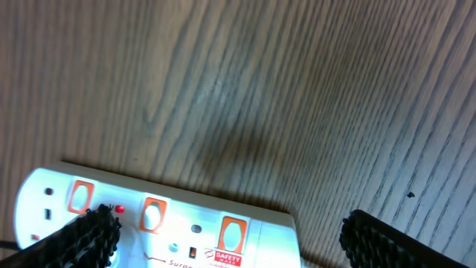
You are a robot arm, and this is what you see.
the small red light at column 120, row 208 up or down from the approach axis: down
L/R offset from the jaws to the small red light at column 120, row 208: 8 centimeters to the left
